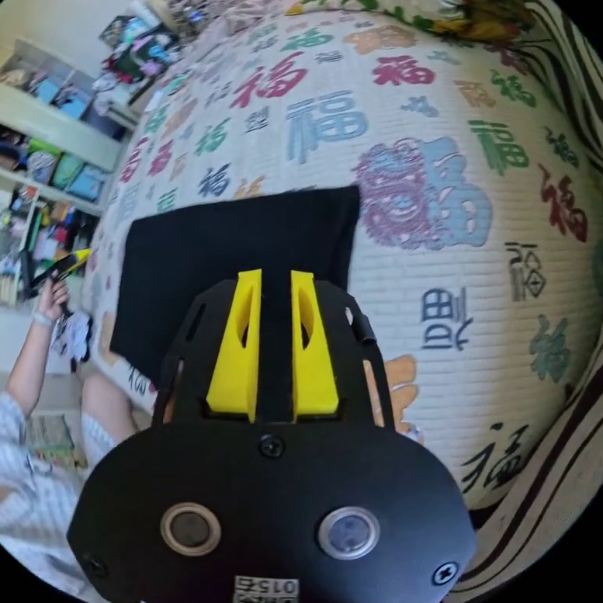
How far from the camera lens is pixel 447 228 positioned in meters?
0.202

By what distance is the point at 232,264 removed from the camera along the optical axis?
11.54 inches

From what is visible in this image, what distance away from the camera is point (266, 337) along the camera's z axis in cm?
26.0

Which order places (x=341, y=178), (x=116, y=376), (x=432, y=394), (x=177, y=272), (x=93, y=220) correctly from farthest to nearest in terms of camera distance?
(x=93, y=220) → (x=116, y=376) → (x=177, y=272) → (x=341, y=178) → (x=432, y=394)

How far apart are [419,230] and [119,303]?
2.085 ft

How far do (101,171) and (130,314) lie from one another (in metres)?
2.283

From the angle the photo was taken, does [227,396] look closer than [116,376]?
Yes

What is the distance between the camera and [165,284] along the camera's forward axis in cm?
35.4

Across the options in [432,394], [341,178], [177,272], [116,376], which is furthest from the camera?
[116,376]

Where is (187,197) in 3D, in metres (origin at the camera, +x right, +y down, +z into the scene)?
(-0.220, -0.200, 0.353)

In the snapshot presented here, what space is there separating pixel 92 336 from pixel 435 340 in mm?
882

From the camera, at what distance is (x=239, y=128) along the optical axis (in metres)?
0.324

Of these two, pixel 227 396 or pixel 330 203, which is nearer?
pixel 227 396

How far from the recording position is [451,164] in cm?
20.0

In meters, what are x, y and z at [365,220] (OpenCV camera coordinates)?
(0.074, -0.090, 0.233)

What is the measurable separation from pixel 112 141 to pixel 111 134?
18.0 cm

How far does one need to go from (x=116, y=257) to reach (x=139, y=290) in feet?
0.700

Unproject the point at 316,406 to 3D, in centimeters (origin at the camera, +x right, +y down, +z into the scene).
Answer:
(0.5, 3.2, 6.3)

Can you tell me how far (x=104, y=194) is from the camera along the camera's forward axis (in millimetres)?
1442

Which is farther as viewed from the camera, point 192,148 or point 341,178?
point 192,148

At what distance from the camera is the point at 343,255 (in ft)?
0.787

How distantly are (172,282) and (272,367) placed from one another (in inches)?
9.54

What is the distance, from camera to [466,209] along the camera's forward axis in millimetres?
195
